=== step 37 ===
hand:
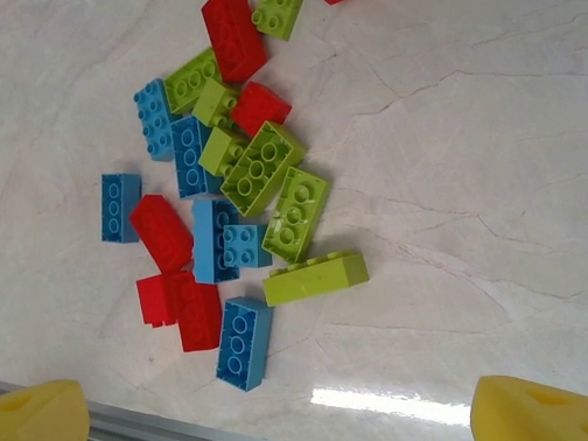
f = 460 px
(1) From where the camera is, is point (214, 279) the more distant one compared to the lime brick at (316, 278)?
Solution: yes
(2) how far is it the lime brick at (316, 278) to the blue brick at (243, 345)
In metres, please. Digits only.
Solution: 0.088
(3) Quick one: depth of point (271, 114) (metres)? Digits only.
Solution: 0.326
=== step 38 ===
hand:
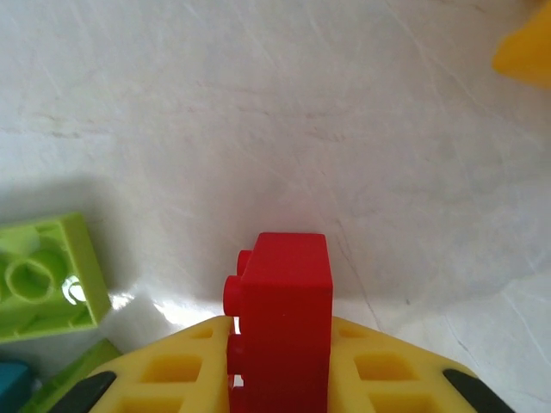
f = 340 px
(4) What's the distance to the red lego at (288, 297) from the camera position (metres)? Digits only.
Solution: 0.068
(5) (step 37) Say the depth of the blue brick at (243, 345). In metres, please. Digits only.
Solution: 0.337
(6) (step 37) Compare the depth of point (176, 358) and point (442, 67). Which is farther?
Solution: point (176, 358)
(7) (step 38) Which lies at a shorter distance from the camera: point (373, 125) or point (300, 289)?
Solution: point (300, 289)
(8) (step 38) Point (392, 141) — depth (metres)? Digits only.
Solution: 0.092
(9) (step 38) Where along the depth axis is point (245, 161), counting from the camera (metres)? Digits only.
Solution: 0.094
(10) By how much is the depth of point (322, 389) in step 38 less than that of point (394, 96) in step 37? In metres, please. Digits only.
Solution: 0.225
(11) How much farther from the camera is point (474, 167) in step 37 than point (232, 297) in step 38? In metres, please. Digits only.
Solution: 0.197
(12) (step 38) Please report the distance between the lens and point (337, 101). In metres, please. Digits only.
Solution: 0.090
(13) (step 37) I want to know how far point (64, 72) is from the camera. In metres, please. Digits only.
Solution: 0.487
